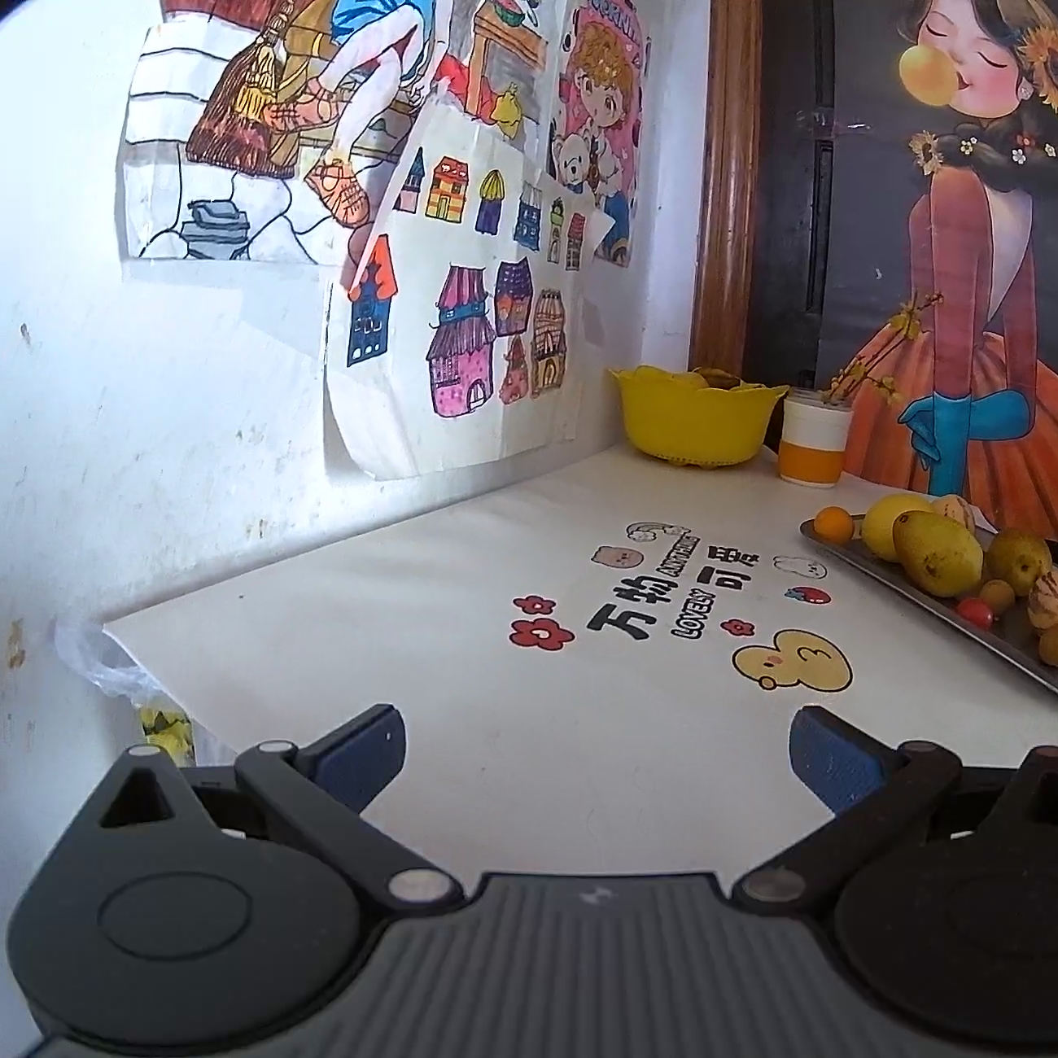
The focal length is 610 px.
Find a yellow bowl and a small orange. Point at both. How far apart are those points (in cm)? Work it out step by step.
Yellow bowl: at (675, 420), depth ~ 64.1 cm
Small orange: at (834, 523), depth ~ 44.7 cm
Difference across the image ~ 16.0 cm
Depth difference = 64.1 - 44.7 = 19.4 cm
Distance = sqrt(difference across the image**2 + depth difference**2) = sqrt(16.0**2 + 19.4**2) = 25.1 cm
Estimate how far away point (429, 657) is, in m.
0.248
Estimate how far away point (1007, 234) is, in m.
0.746
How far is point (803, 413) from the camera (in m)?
0.634
